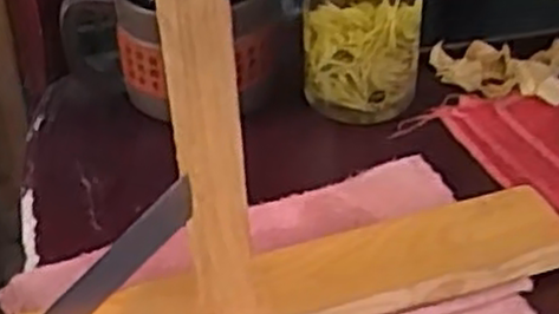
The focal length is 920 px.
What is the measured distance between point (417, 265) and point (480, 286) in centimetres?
3.2

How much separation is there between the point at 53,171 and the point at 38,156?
20mm

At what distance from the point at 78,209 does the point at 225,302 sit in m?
0.14

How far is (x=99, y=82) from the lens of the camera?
1.976 feet

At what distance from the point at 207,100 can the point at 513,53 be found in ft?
1.11

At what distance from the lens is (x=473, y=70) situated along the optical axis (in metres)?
0.61

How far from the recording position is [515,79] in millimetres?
589

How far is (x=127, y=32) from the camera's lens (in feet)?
1.81

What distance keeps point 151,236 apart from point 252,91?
201 millimetres

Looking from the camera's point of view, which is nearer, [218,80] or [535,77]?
[218,80]

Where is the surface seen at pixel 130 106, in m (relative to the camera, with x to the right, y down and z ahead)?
(-0.095, -0.032, 0.584)

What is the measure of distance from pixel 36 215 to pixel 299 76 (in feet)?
0.63

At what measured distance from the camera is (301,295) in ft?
1.38

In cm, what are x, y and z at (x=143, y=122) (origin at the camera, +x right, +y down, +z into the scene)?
(-8.5, -2.2, 57.6)

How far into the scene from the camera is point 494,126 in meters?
0.56

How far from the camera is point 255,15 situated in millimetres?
548

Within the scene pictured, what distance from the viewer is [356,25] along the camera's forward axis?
540 millimetres

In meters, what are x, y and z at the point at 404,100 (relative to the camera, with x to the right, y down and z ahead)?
(0.077, -0.034, 0.570)

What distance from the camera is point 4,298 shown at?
45.2 cm
